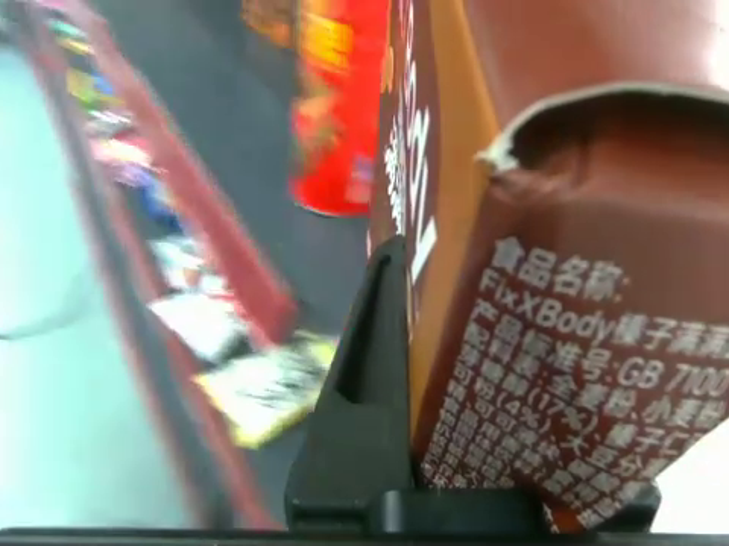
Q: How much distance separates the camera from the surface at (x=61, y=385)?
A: 51 inches
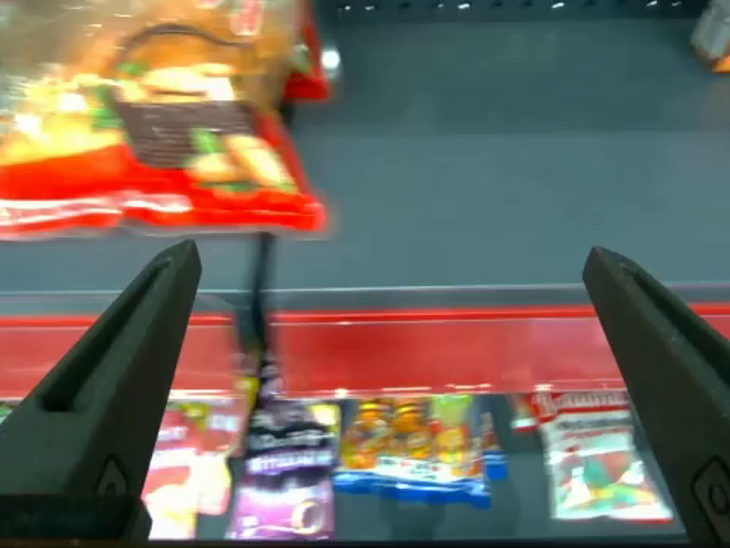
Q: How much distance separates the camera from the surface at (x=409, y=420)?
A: 21 inches
